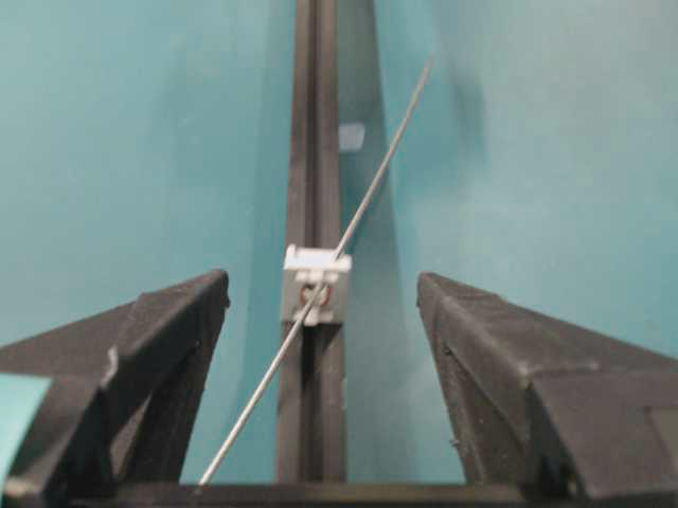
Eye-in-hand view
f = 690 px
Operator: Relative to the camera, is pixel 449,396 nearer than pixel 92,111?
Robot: yes
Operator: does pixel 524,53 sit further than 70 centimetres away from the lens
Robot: no
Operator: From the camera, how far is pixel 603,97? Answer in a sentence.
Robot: The depth of pixel 603,97 is 37.3 centimetres.
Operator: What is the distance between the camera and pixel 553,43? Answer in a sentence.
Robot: The camera is separated from pixel 553,43 by 40.3 centimetres.
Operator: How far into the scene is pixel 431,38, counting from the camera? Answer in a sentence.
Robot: From the viewpoint of this photo, pixel 431,38 is 39.6 centimetres away.
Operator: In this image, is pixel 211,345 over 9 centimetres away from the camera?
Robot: yes
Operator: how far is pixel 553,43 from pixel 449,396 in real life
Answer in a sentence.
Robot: The estimated distance from pixel 553,43 to pixel 449,396 is 32.8 centimetres.
